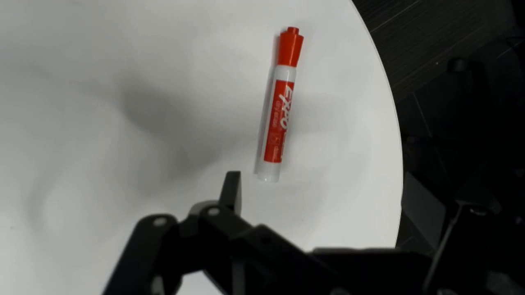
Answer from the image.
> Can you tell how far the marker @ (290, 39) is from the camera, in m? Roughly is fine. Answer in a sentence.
From where the picture was taken, the marker @ (290, 39) is about 0.22 m away.
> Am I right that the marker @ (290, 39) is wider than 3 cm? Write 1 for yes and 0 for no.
0
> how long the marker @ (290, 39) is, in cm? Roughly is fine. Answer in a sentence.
Judging from the image, the marker @ (290, 39) is about 12 cm long.
